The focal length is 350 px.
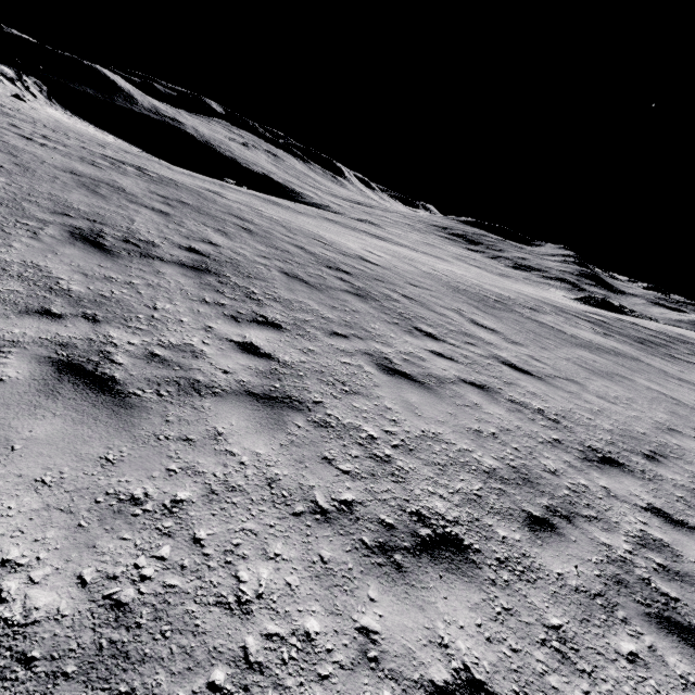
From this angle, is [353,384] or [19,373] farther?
[353,384]

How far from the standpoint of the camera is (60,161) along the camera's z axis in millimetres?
10195

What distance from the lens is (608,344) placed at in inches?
661

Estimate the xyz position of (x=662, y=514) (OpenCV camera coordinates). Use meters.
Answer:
(4.05, 2.14, 4.46)

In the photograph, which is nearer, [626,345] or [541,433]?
[541,433]

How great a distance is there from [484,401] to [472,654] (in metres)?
4.12

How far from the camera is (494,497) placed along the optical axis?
3.67 metres

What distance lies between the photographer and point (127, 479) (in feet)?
8.18

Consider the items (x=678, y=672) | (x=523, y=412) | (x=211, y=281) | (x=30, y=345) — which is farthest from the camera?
(x=211, y=281)

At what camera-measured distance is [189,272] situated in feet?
21.5

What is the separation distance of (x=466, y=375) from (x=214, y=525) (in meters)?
5.45

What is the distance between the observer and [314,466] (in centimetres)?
323

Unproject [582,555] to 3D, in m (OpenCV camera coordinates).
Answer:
(2.25, 1.99, 3.32)

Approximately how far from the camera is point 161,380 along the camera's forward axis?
141 inches

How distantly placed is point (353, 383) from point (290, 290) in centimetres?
354

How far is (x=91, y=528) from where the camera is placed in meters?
2.13

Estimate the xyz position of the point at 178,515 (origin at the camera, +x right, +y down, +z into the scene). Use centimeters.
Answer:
(-116, 115, 238)

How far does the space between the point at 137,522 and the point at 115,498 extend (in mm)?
248

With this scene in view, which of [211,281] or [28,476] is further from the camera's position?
[211,281]

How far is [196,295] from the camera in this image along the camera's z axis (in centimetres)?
575

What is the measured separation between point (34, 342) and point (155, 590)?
114 inches

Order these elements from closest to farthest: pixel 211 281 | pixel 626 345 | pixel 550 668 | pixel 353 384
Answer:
pixel 550 668 → pixel 353 384 → pixel 211 281 → pixel 626 345

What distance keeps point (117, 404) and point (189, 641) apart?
205 centimetres
